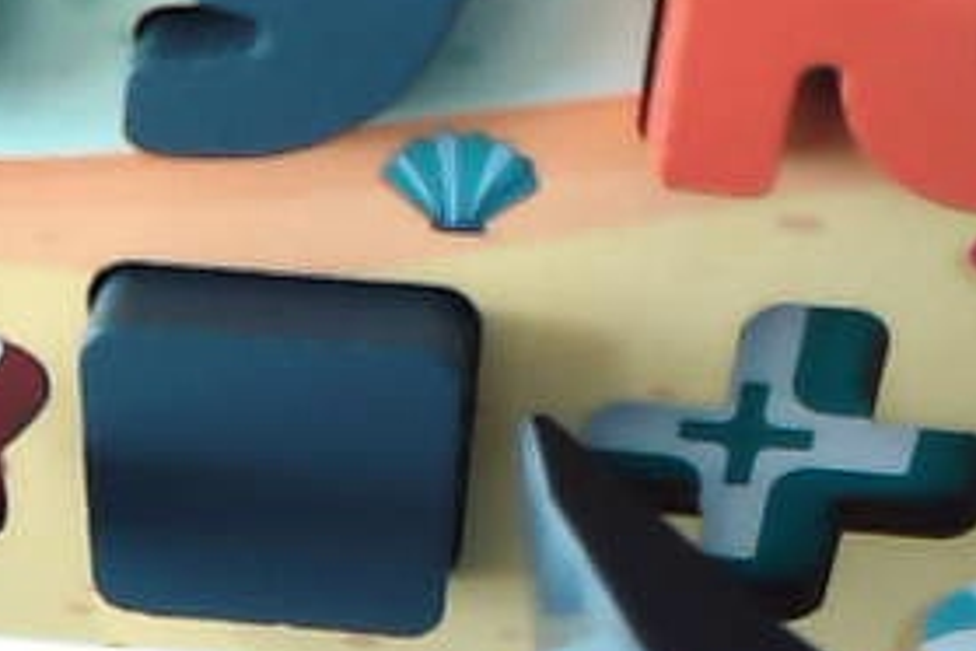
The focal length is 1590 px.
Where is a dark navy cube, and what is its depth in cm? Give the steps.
Position in the image: (278, 418)
Opposite edges: (85, 433), (465, 465)
Size in the image = sqrt((465 - 85)^2 + (465 - 433)^2) = 381 px
True size ≈ 3.2 cm
Distance = focal length * true size / size in the image = 1590 * 3.2 / 381 = 13.4 cm
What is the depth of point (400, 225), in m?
0.13
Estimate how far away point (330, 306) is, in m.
0.13
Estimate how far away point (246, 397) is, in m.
0.13
